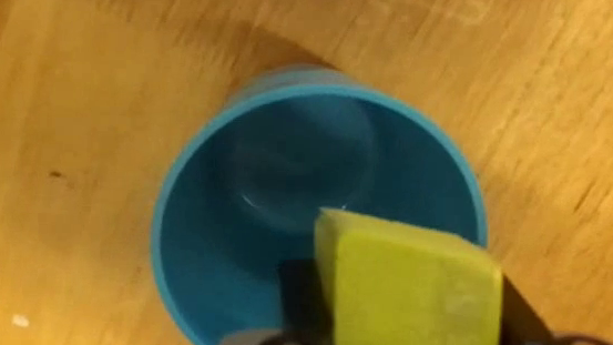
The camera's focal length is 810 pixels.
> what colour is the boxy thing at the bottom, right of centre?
Yellow-green
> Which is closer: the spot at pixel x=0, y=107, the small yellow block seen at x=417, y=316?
the small yellow block seen at x=417, y=316
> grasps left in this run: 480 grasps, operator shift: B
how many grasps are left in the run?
480 grasps
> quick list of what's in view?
Blue cup, yellow-green block, wooden surface, parts of the gripper
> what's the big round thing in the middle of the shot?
A cup
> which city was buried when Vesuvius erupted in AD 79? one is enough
Pompeii was buried by the eruption of Vesuvius in AD 79.
